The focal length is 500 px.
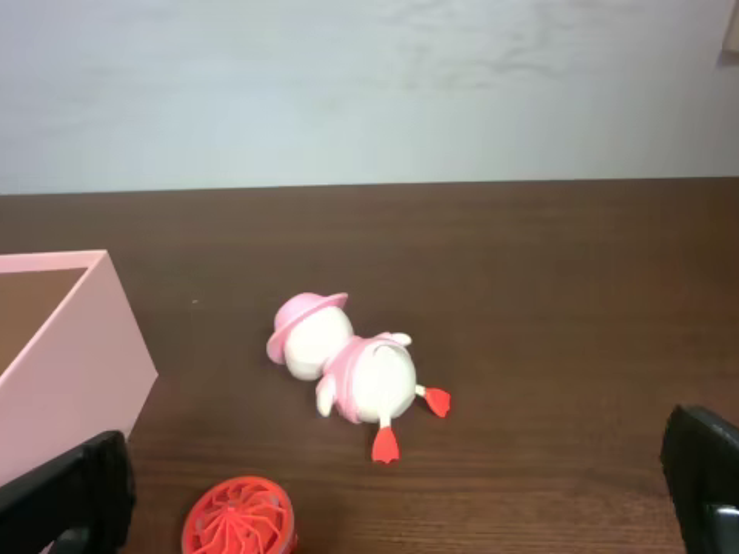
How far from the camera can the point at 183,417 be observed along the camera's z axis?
326 millimetres

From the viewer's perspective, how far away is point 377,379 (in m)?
0.289

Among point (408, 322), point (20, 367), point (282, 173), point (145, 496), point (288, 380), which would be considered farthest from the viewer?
point (282, 173)

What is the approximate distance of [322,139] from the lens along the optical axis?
0.595 m

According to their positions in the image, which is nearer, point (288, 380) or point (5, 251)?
point (288, 380)

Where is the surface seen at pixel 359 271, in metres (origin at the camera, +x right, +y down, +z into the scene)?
(-0.009, -0.005, 0.459)

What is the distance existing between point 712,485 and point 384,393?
0.220 m

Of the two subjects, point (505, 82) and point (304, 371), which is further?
point (505, 82)

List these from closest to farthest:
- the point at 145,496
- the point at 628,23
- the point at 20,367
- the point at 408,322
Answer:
1. the point at 20,367
2. the point at 145,496
3. the point at 408,322
4. the point at 628,23

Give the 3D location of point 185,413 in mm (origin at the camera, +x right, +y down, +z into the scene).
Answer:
(-121, 90, 330)

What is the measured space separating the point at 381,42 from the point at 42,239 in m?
0.430

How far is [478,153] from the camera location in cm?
59.2

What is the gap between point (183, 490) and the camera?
11.09 inches

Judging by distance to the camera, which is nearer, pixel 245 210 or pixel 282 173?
pixel 245 210

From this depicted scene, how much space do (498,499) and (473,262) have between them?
0.783 feet

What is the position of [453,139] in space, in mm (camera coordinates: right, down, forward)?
(98, -161, 584)

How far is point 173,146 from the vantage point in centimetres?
61.0

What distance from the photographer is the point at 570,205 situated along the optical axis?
21.56 inches

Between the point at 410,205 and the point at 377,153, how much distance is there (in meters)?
0.083

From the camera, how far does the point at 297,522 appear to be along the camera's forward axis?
262 millimetres

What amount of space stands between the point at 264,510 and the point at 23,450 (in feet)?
0.362

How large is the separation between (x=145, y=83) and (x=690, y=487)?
63.1 centimetres

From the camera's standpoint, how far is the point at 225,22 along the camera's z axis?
52.8cm
